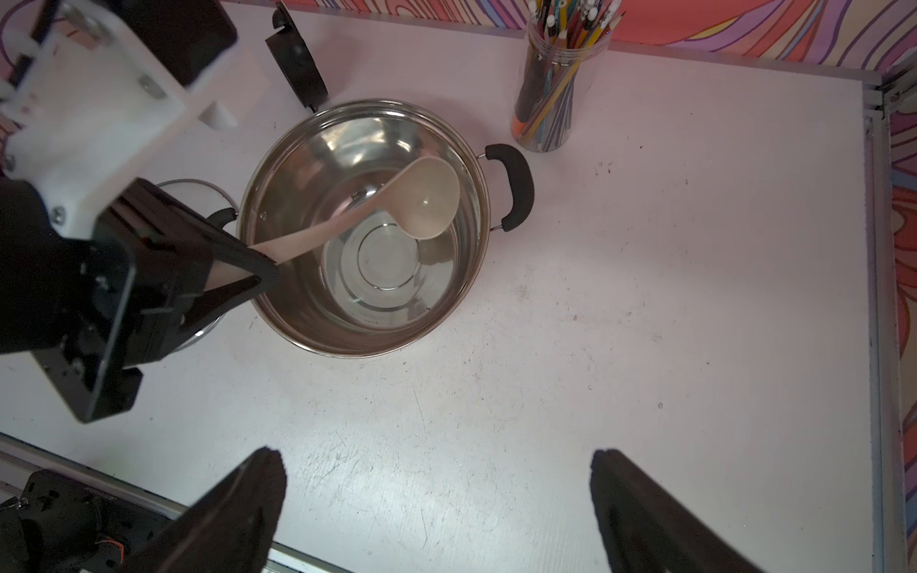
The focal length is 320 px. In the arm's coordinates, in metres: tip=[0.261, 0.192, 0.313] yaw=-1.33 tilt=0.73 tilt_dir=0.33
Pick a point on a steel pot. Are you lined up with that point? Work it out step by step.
Steel pot: pixel (370, 291)
Where the gripper would land if lowered vertically: (464, 400)
Gap right in the image ~ -0.125 m
Gap up in the image ~ 0.131 m
Image right, in the arm's axes = (cos(yaw), sin(yaw)) = (cos(-1.33), sin(-1.33)) = (0.238, -0.971)
Image up, in the arm's axes = (-sin(yaw), cos(yaw)) = (0.971, 0.238)
Move = gap right * image right + gap up * image up = -0.125 * (0.238, -0.971) + 0.131 * (0.971, 0.238) = (0.097, 0.153) m
Goal = tip + move = (0.261, 0.192) + (0.097, 0.153) = (0.358, 0.345) m
Length of the move = sqrt(0.097**2 + 0.153**2) = 0.181 m
Lined up (within 0.02 m)? 0.181 >= 0.02, so no
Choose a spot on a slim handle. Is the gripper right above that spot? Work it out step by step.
Slim handle: pixel (501, 152)
Where the gripper would land if lowered vertically: (464, 400)
Gap right in the image ~ 0.043 m
Gap up in the image ~ 0.228 m
Image right, in the arm's axes = (cos(yaw), sin(yaw)) = (cos(-1.33), sin(-1.33)) = (0.238, -0.971)
Image up, in the arm's axes = (-sin(yaw), cos(yaw)) = (0.971, 0.238)
Move = gap right * image right + gap up * image up = 0.043 * (0.238, -0.971) + 0.228 * (0.971, 0.238) = (0.232, 0.013) m
Goal = tip + move = (0.261, 0.192) + (0.232, 0.013) = (0.493, 0.205) m
Length of the move = sqrt(0.232**2 + 0.013**2) = 0.232 m
Lined up (within 0.02 m)? 0.232 >= 0.02, so no
